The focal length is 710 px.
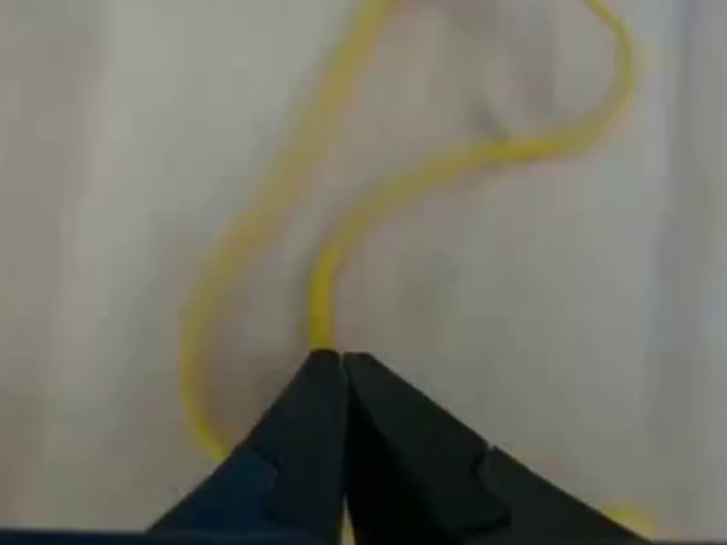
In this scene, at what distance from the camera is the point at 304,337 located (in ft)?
0.357

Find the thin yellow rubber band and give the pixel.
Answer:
(427, 168)

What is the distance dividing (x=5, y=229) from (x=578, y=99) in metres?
0.093

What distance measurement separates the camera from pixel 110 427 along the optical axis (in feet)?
0.333

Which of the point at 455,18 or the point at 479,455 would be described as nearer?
the point at 479,455

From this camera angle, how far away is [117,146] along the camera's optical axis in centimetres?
10.4

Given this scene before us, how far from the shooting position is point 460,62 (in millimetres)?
117

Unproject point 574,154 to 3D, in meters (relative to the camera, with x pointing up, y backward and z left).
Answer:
(0.019, -0.120, -0.033)

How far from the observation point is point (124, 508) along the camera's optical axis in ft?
0.333

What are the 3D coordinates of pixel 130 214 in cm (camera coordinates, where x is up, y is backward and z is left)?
(0.9, -10.4, 3.5)

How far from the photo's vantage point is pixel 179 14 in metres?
0.108

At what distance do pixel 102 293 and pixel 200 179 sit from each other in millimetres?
23

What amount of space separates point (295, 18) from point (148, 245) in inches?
1.68

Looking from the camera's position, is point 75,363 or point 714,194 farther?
point 714,194

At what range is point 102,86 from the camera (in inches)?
4.12

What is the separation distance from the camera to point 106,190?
10.4 cm

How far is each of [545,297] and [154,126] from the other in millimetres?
67
